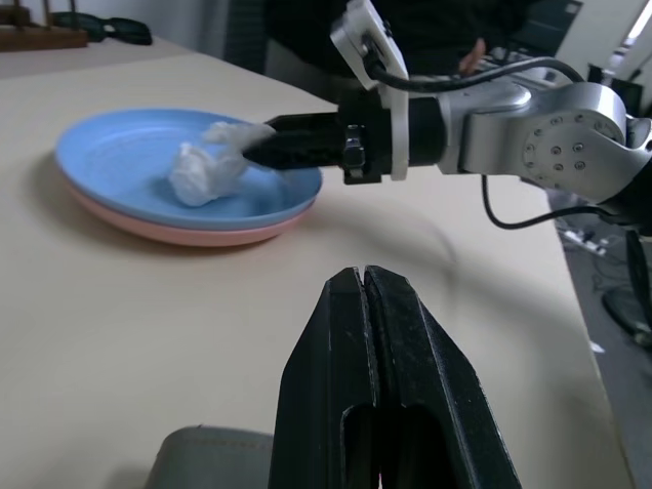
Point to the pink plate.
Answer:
(171, 229)

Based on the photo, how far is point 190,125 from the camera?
0.388 m

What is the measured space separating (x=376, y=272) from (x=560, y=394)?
236 mm

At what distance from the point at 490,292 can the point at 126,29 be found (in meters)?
0.716

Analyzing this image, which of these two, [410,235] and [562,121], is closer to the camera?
[562,121]

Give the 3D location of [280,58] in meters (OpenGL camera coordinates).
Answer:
(-0.096, 0.395, -0.857)

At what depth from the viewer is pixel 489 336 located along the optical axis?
28.1 centimetres

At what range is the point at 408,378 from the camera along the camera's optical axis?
61mm

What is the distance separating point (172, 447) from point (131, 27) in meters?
0.763

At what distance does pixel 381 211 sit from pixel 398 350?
1.077 ft

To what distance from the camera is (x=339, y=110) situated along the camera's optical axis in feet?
0.903

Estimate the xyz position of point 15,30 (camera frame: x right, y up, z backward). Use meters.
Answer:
(-0.390, 0.270, -0.504)

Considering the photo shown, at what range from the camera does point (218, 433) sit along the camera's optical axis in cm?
14.6

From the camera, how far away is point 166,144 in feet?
1.199

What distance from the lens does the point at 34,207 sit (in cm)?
26.6

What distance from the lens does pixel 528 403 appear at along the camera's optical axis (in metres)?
0.241

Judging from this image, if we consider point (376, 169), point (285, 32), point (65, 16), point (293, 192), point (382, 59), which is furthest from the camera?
point (285, 32)
